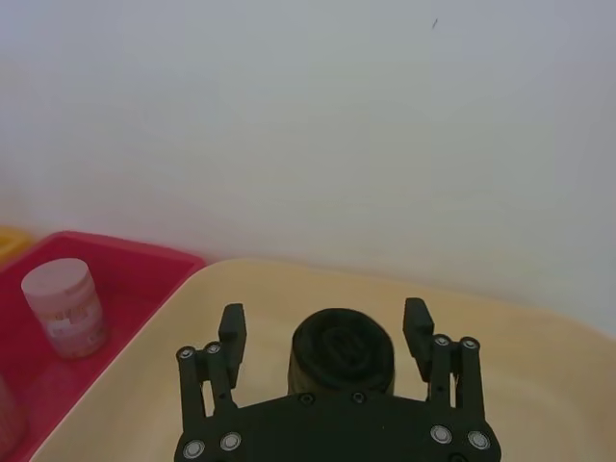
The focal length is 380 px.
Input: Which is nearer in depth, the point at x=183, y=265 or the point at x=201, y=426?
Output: The closer one is the point at x=201, y=426.
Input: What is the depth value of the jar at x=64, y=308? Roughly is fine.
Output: Approximately 310 mm.
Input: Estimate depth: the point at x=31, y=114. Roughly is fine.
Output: Around 344 mm.
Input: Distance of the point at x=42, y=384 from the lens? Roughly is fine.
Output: 318 mm from the camera.
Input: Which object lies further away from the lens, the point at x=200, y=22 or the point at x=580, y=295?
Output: That's the point at x=580, y=295.
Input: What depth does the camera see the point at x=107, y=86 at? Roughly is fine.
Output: 318 mm.
